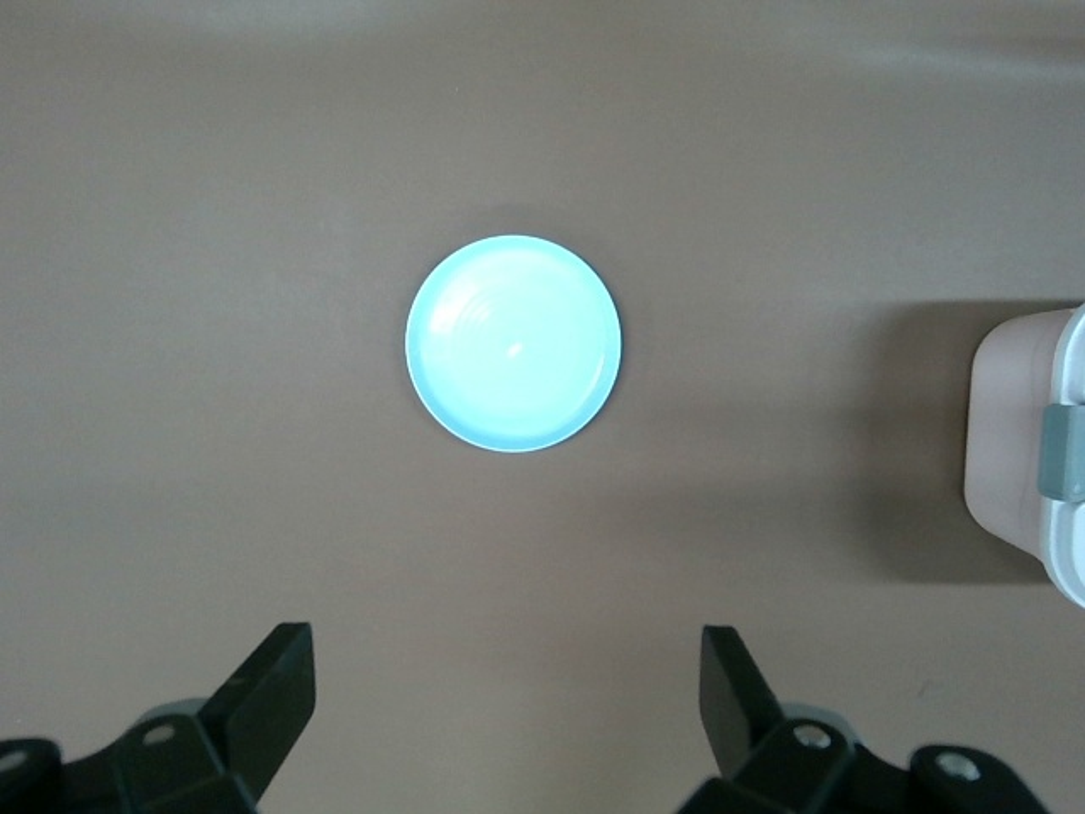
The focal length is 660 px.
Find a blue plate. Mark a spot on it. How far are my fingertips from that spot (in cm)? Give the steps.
Where the fingertips would meet: at (506, 662), depth: about 16.4 cm
Blue plate: at (514, 331), depth: about 57.8 cm
Forward = object depth - fingertip depth = 57.8 - 16.4 = 41.4 cm
Right of the fingertips: about -1.9 cm
Down from the fingertips: about -13.5 cm
Total distance = sqrt(forward^2 + right^2 + down^2) = sqrt(41.4^2 + (-1.9)^2 + (-13.5)^2) = 43.6 cm
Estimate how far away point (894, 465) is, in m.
0.592
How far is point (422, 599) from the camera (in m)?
0.608
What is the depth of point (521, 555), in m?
0.603
